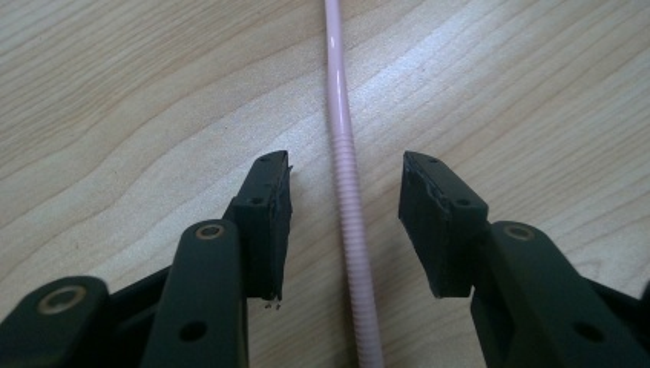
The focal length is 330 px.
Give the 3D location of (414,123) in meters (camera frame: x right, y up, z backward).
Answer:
(0.033, 0.022, -0.123)

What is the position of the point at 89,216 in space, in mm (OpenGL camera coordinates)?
(-84, -12, -117)

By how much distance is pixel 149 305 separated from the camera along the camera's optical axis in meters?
0.067

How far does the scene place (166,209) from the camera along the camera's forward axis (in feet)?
0.387

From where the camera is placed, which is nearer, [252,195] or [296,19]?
[252,195]

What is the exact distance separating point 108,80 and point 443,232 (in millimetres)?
127

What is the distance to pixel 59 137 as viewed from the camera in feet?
0.394

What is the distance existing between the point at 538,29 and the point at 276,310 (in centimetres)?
14.4

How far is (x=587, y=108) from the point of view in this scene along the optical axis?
0.408 ft

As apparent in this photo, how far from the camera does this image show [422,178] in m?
0.086

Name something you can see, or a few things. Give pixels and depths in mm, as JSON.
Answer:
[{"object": "pink toothbrush", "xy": [347, 177], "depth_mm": 115}]

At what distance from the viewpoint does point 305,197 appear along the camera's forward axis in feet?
0.391

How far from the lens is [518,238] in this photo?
0.070 meters

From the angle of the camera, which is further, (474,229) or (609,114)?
(609,114)

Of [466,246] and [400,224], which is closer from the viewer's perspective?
[466,246]

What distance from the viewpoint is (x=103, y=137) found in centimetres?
12.0

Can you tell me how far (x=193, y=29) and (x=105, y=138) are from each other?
0.052 m

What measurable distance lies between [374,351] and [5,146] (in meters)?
0.149
